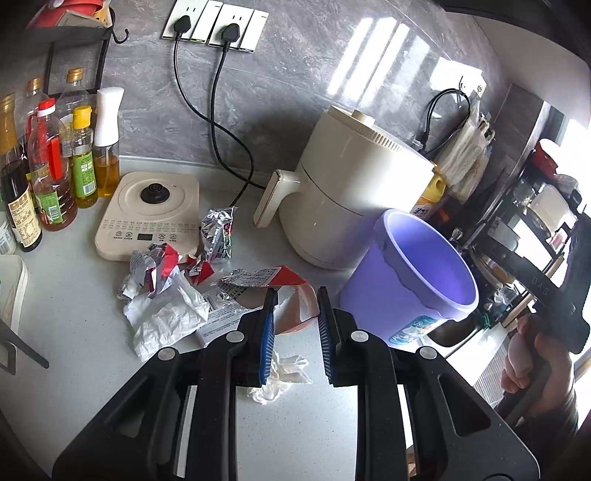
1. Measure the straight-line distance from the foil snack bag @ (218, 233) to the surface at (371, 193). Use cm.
Approximately 22.4 centimetres
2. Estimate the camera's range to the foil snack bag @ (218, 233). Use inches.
Approximately 11.9 inches
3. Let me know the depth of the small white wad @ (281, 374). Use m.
Approximately 0.240 metres
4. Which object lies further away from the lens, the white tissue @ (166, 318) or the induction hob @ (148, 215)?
The induction hob
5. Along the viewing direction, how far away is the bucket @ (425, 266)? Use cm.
Approximately 36.3 centimetres
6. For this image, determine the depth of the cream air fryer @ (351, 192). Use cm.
Approximately 31.6 centimetres
